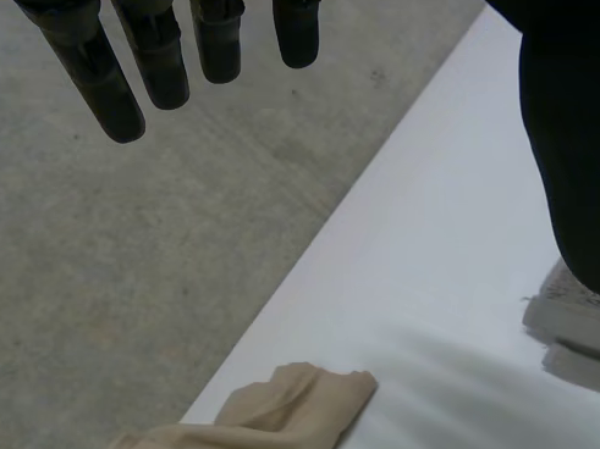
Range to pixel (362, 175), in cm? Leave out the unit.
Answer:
71.5
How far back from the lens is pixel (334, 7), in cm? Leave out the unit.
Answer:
70.1
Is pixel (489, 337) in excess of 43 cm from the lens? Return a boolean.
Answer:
false
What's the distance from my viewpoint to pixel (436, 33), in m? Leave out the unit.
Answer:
0.766
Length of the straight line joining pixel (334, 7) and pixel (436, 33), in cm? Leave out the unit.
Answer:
17.9
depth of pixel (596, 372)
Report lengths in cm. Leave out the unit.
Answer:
22.9
